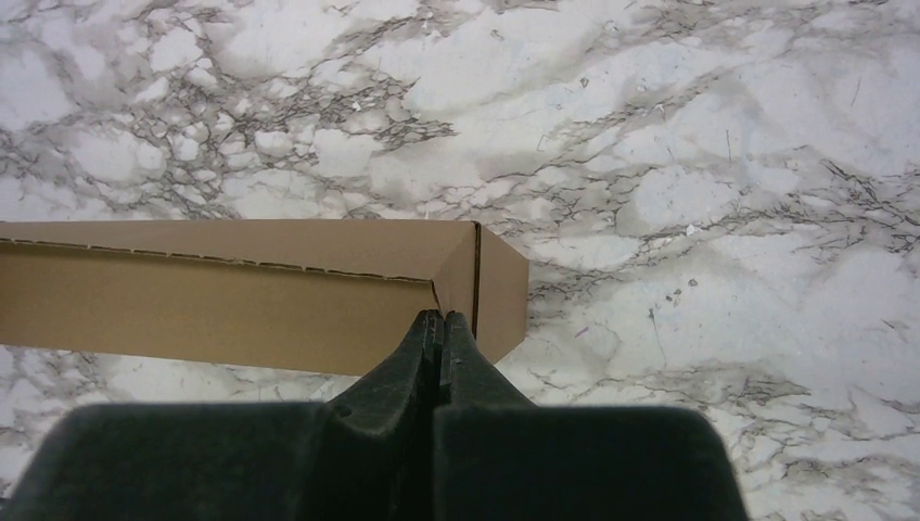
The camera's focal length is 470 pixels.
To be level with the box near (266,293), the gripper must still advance thirty-nine millimetres.
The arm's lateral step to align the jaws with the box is seventy-nine millimetres to the left.
